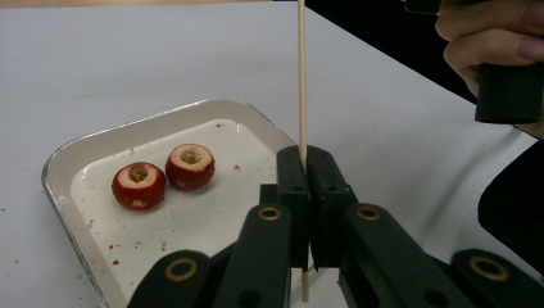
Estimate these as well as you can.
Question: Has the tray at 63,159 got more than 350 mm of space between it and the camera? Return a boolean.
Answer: False

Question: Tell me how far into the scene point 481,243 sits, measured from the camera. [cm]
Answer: Roughly 21.5 cm

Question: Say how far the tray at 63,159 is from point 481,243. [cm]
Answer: Roughly 30.0 cm

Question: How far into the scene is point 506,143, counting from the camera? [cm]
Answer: Roughly 34.1 cm

